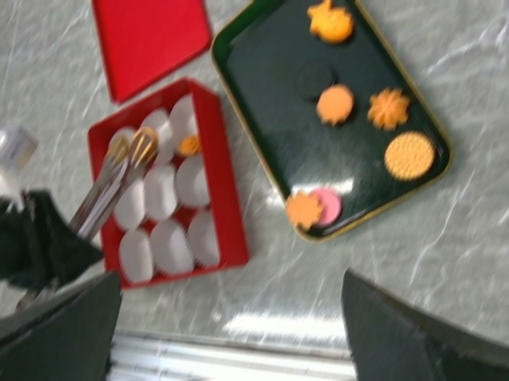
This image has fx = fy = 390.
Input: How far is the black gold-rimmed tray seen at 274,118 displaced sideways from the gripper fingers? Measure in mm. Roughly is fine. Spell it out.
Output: forty-four millimetres right
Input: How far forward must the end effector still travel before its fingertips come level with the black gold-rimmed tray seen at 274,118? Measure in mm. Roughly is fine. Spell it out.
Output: three hundred forty-five millimetres
